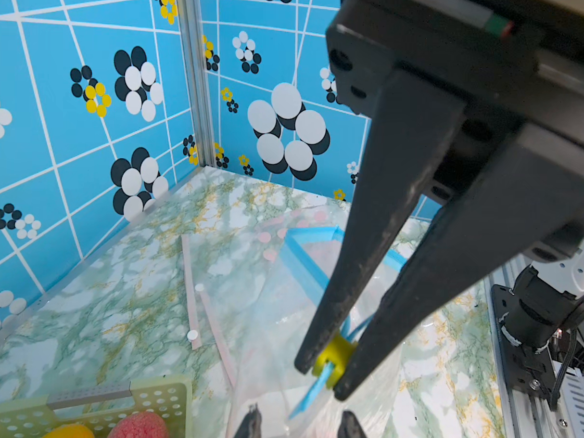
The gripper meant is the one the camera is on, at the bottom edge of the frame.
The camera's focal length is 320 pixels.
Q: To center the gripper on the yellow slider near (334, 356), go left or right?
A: right
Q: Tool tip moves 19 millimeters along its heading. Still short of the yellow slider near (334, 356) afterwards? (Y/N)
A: N
